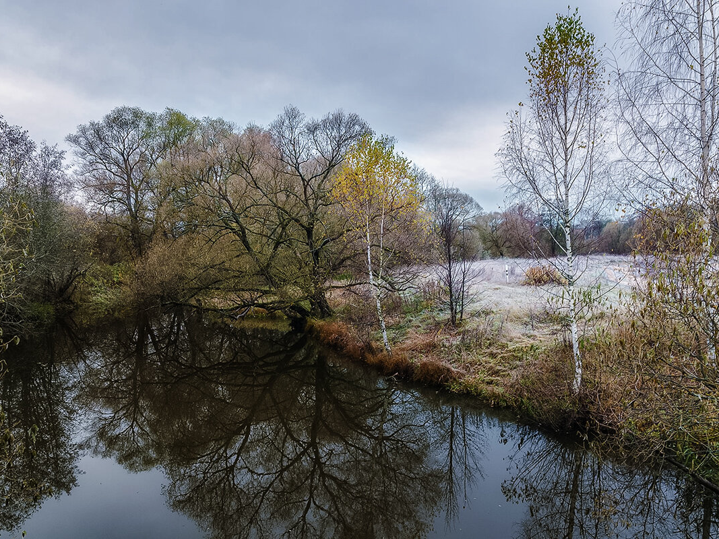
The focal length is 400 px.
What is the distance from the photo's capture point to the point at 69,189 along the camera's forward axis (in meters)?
19.7

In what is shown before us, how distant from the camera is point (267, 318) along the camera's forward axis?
59.6 feet

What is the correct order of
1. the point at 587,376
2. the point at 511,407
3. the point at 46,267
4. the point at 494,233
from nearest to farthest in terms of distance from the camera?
the point at 587,376 → the point at 511,407 → the point at 46,267 → the point at 494,233

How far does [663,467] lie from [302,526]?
203 inches

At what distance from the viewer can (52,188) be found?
56.8 feet

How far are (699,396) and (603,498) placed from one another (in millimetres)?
2481

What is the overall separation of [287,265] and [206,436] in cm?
731

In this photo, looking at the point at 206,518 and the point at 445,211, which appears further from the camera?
the point at 445,211

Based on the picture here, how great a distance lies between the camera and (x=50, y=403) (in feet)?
30.1

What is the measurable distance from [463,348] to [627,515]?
5.14 metres

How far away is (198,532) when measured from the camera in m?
5.06

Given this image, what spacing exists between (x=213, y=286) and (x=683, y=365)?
1335 centimetres

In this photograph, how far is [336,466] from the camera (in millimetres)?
6540

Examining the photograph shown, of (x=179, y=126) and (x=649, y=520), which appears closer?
(x=649, y=520)

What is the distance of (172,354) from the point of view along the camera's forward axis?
1324 cm

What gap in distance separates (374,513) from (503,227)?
3079 cm

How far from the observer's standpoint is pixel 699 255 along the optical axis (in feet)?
13.0

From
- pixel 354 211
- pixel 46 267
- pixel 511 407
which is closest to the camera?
pixel 511 407

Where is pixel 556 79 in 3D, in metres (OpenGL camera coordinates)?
(3.44, 3.33, -7.02)

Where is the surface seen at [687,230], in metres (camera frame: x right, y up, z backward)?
(3.06, 0.37, -3.74)

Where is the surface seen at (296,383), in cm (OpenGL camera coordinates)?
(-163, -297, -1038)

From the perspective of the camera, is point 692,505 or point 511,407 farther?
point 511,407

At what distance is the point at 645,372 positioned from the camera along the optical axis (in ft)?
14.0
